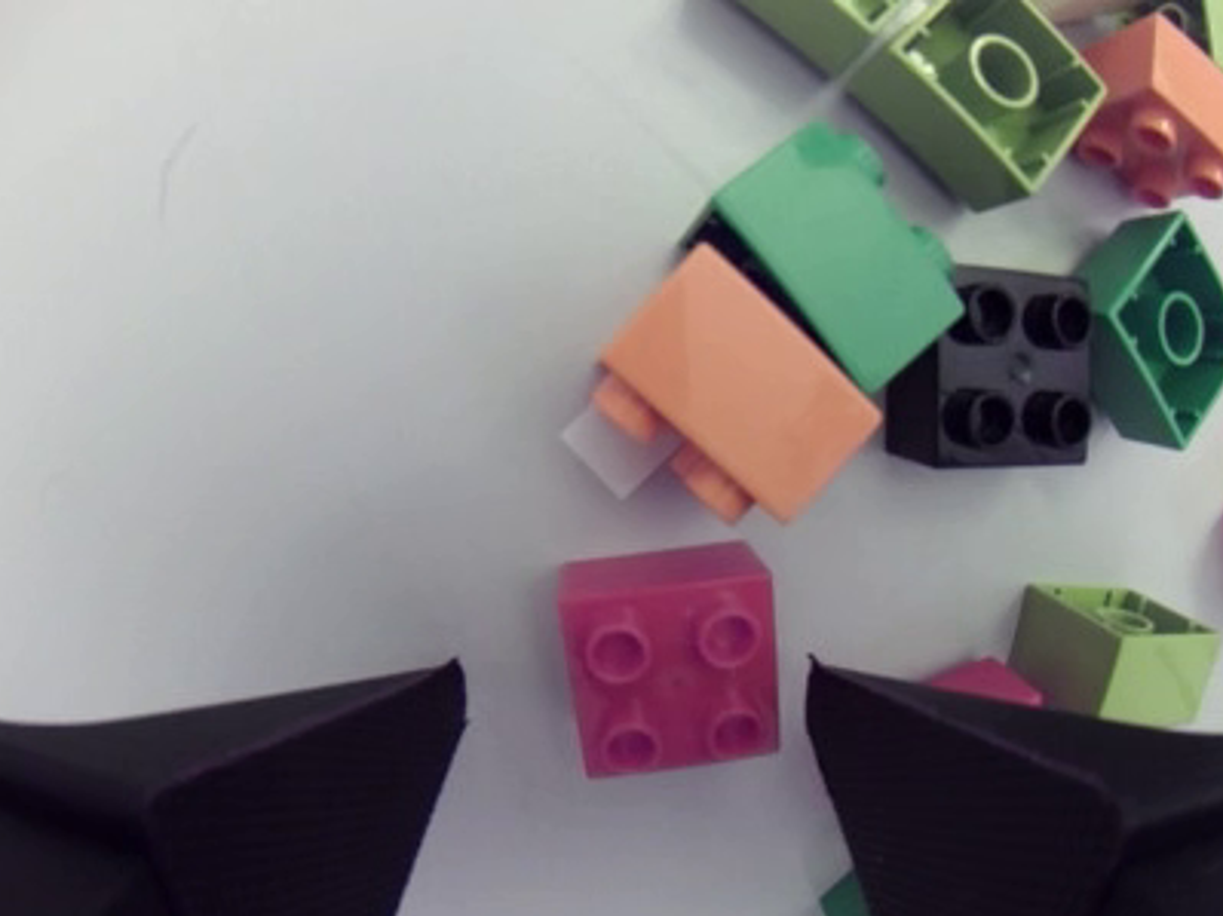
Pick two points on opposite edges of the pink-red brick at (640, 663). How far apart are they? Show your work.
True size ≈ 3.1 cm
Edges: (567, 673), (774, 646)
Size in the image = √((774 - 567)² + (673 - 646)²) = 209 px
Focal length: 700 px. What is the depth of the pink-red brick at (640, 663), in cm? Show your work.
Depth = focal length × true size / size in the image = 700 × 3.1 / 209 = 10.4 cm
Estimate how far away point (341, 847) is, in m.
0.07
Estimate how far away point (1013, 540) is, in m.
0.12
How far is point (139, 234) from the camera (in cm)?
10.0
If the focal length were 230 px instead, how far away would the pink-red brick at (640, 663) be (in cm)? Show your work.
Depth = focal length × true size / size in the image = 230 × 3.1 / 209 = 3.4 cm
